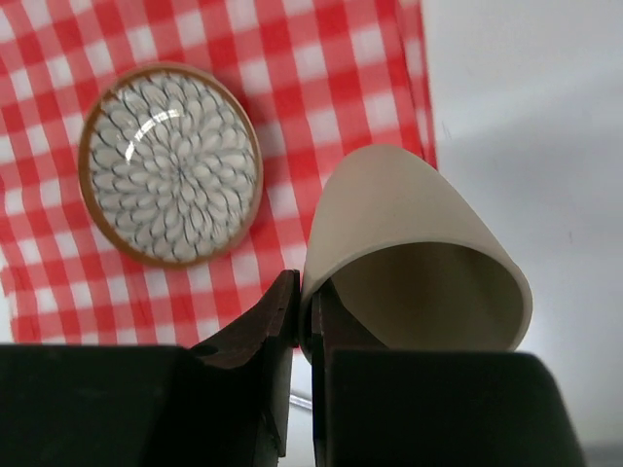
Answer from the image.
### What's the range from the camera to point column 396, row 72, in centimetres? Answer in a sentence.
The distance from the camera to point column 396, row 72 is 35.8 centimetres.

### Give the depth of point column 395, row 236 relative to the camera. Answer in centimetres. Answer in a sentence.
The z-distance from the camera to point column 395, row 236 is 11.4 centimetres.

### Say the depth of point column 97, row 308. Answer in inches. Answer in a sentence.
The distance from the camera to point column 97, row 308 is 18.1 inches.

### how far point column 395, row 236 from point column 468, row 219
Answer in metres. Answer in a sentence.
The 3D distance between point column 395, row 236 and point column 468, row 219 comes to 0.035 metres.

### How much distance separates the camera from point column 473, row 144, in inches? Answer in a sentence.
The camera sees point column 473, row 144 at a depth of 14.1 inches.

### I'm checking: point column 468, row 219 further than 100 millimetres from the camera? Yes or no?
Yes

